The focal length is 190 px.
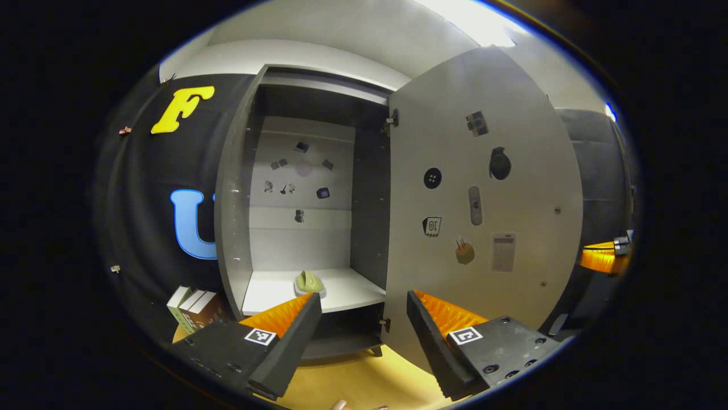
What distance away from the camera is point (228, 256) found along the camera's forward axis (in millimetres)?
260

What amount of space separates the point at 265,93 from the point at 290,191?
382 mm

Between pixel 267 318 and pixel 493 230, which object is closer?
pixel 267 318

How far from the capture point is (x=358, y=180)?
0.633 metres

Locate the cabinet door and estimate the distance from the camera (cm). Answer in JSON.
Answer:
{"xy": [483, 199], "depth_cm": 21.1}

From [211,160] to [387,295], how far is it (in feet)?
2.736

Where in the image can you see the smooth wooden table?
(352, 381)

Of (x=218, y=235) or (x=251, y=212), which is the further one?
(x=251, y=212)

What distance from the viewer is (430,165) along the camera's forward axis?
307mm

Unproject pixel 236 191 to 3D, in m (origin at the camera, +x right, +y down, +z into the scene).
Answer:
(-0.284, -0.042, 0.339)

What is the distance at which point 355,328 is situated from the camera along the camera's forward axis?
0.466 metres

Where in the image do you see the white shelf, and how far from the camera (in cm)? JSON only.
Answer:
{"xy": [341, 293], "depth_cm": 41.8}

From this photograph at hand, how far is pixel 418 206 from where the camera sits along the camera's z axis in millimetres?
332

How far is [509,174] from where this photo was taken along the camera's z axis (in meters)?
0.173

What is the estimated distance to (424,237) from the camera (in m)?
0.313

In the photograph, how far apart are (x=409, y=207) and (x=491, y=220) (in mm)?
174

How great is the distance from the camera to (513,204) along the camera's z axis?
0.555 ft

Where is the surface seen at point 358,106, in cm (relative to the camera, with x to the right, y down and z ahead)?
(-1.4, -35.6, 48.3)

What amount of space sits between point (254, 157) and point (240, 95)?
49.2 centimetres

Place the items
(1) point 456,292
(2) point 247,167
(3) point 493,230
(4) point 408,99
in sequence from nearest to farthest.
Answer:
(3) point 493,230 < (1) point 456,292 < (4) point 408,99 < (2) point 247,167
